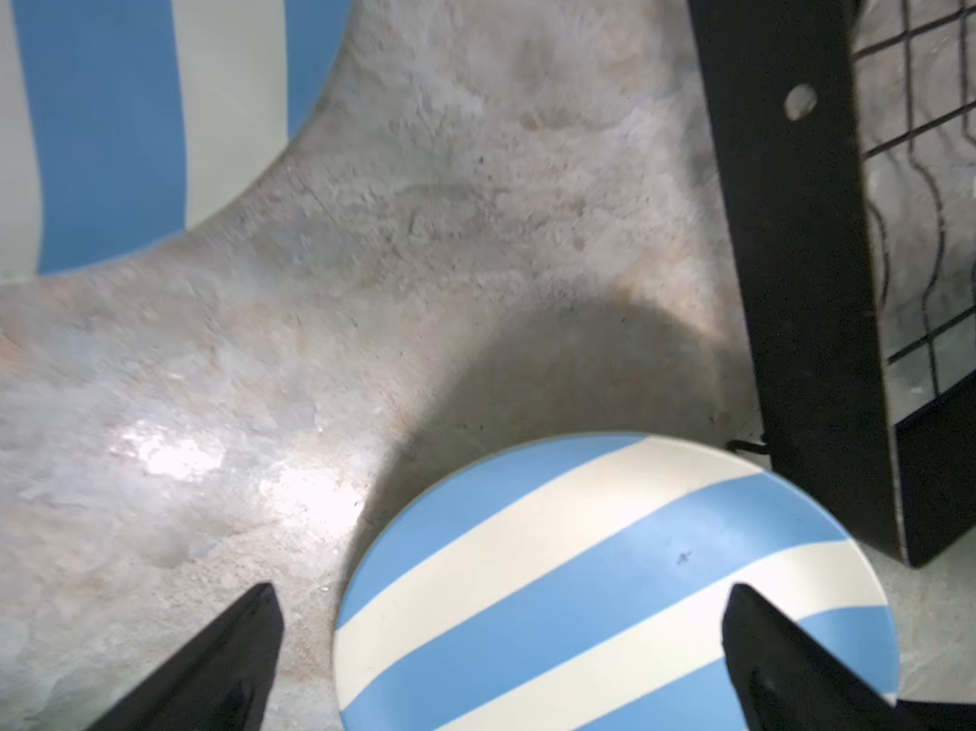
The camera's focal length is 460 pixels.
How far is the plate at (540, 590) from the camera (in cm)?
15.6
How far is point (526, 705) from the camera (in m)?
0.176
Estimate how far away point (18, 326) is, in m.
0.129
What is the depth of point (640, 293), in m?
0.192
